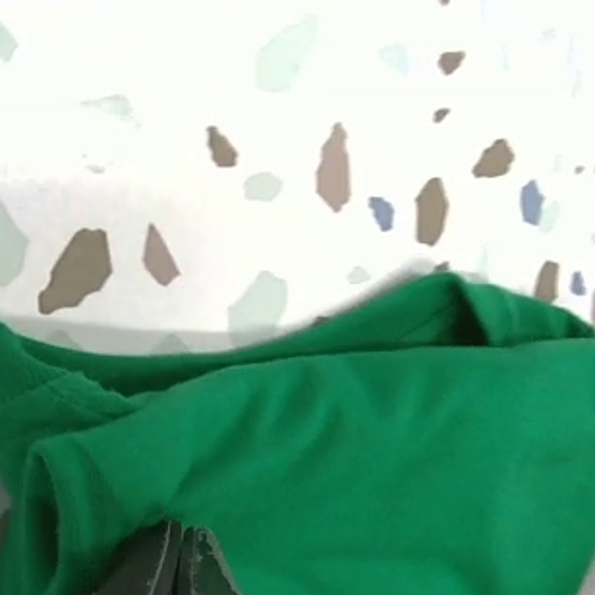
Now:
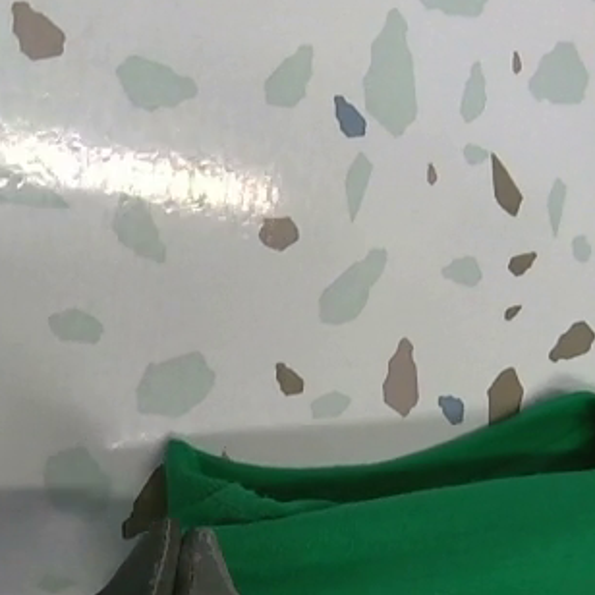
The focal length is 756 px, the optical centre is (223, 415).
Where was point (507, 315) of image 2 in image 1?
[435, 117]
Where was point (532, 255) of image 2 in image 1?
[461, 55]
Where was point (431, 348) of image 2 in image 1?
[363, 140]
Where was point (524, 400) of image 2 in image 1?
[448, 216]
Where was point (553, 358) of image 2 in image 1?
[476, 174]
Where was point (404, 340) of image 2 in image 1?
[338, 126]
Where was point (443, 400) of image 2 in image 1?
[374, 202]
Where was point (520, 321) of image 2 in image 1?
[447, 127]
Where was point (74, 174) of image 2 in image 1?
out of view
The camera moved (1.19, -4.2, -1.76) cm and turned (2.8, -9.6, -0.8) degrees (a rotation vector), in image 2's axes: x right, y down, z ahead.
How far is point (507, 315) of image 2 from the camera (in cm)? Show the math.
Same point in image 1: (435, 117)
Lens distortion: small
With the camera's turn undone = (435, 117) rotated by (-2.8, 9.6, 0.8) degrees = (579, 145)
Shift in y = 145 - 315 = -170 px
Pixels from centre = 145 - 415 = -270 px
Depth = (focal length · move down - pixels from centre · move ahead) / shift = (756 · (-4.2) - (-270) · (-1.76)) / (-170) = (-3175.2 - 475.2) / (-170) = -3650.4 / (-170) = 21.5 cm
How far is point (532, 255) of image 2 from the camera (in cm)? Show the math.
Same point in image 1: (461, 55)
Lens distortion: small
With the camera's turn undone = (461, 55) rotated by (-2.8, 9.6, 0.8) degrees = (607, 80)
Shift in y = 80 - 255 = -175 px
Pixels from centre = 80 - 415 = -335 px
Depth = (focal length · move down - pixels from centre · move ahead) / shift = (756 · (-4.2) - (-335) · (-1.76)) / (-175) = (-3175.2 - 589.6) / (-175) = -3764.8 / (-175) = 21.5 cm
